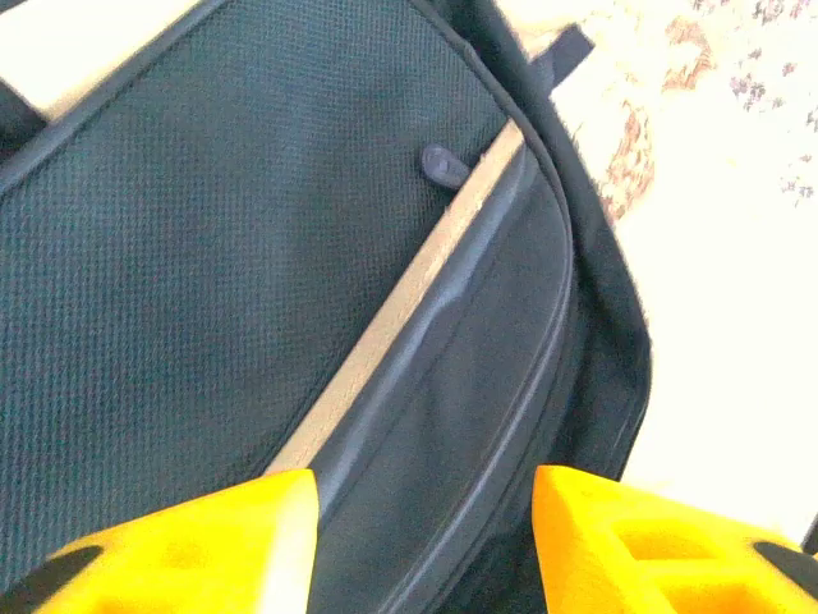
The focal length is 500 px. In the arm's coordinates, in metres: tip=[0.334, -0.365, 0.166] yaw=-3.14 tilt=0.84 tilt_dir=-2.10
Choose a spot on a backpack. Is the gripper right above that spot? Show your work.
Backpack: pixel (313, 242)
Going straight down, the gripper lands at: (249, 456)
Gap right in the image ~ 0.001 m
Gap up in the image ~ 0.075 m
Image right, in the arm's axes = (cos(yaw), sin(yaw)) = (cos(-3.14), sin(-3.14)) = (-1.000, -0.002)
Image up, in the arm's axes = (-sin(yaw), cos(yaw)) = (0.002, -1.000)
Move = gap right * image right + gap up * image up = 0.001 * (-1.000, -0.002) + 0.075 * (0.002, -1.000) = (-0.001, -0.075) m
New position = tip + move = (0.334, -0.365) + (-0.001, -0.075) = (0.333, -0.440) m
Length of the move = sqrt((-0.001)**2 + (-0.075)**2) = 0.075 m
Lined up (within 0.02 m)? 0.075 >= 0.02, so no
